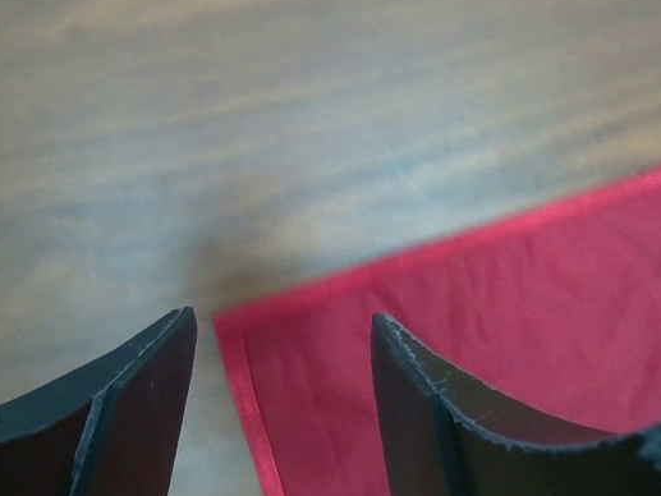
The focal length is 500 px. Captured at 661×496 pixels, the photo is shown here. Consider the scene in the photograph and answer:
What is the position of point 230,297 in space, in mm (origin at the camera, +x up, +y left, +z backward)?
(-20, 40, -200)

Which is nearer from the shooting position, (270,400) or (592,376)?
(270,400)

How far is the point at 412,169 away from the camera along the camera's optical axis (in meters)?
0.209

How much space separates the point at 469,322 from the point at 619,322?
0.231 feet

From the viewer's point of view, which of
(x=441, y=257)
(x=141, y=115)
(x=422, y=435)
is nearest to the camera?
(x=422, y=435)

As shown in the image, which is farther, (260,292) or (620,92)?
(620,92)

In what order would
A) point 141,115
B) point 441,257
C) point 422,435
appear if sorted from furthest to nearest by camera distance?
1. point 441,257
2. point 141,115
3. point 422,435

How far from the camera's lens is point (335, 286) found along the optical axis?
20.7 cm

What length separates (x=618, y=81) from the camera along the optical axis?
22.2 cm

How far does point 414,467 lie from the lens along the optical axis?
0.304ft

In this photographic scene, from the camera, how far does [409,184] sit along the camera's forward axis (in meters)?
0.209

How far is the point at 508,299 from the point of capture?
21.8 centimetres

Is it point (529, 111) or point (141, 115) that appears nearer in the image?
point (141, 115)

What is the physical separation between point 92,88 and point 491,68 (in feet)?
0.536

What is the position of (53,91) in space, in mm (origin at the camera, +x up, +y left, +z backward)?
(61, 107, -186)

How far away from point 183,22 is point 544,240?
0.176 m

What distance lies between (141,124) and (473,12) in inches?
5.72

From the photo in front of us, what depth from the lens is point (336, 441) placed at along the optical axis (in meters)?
0.209

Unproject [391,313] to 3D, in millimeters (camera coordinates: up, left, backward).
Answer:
(-28, -25, -211)

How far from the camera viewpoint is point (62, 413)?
0.240 feet

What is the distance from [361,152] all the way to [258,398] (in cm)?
10.9

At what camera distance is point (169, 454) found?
11.9 cm

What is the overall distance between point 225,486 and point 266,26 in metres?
0.188
